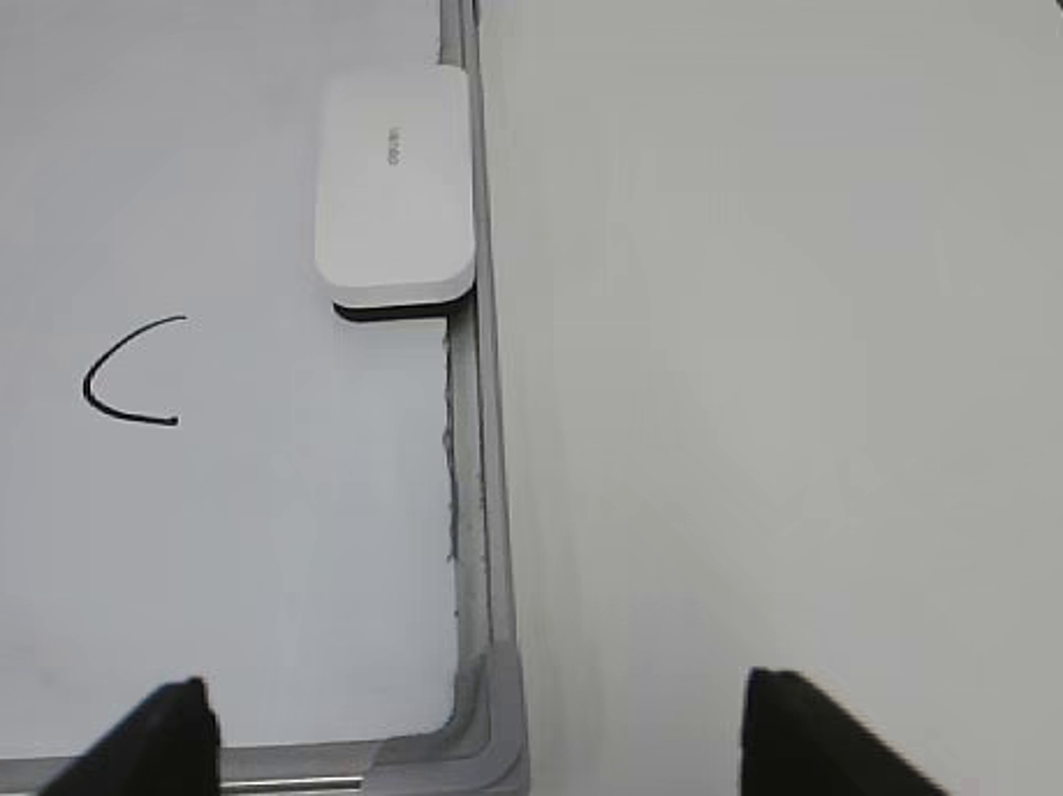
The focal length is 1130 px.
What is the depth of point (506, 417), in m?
0.424
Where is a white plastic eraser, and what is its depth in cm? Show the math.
Location: (394, 207)
Endpoints: (318, 187), (471, 187)
Size in pixels = 471 - 318 = 153 px
Physical size ~ 6.1 cm
Depth = focal length * physical size / size in pixels = 1130 * 6.1 / 153 = 45.1 cm
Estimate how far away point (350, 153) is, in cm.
46.0
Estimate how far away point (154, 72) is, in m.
0.543
